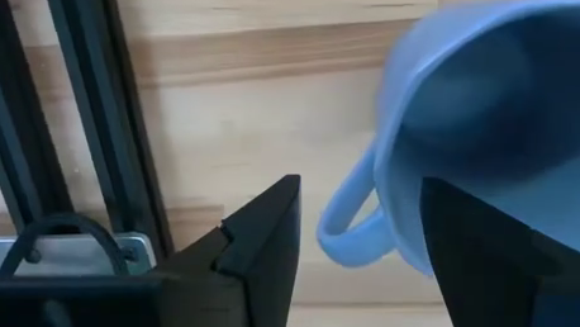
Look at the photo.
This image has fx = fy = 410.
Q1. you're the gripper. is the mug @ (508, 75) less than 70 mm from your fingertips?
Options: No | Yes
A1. No

